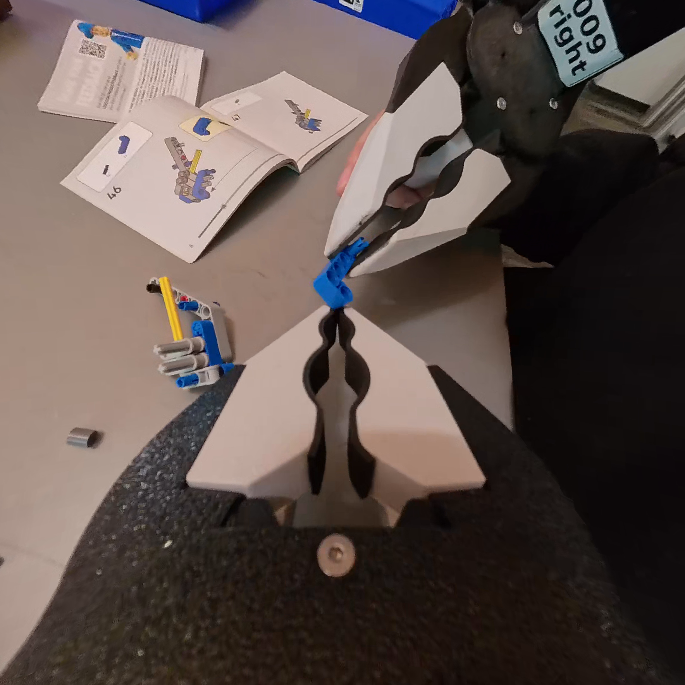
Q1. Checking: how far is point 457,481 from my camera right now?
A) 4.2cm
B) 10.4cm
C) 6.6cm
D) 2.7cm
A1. C) 6.6cm

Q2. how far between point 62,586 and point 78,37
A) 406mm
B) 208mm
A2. A) 406mm

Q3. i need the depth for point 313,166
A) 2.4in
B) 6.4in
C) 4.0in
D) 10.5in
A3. D) 10.5in

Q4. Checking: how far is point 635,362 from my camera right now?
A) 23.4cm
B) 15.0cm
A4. B) 15.0cm

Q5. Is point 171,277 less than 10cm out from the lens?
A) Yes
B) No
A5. B) No

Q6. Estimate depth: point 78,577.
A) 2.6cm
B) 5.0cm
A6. B) 5.0cm

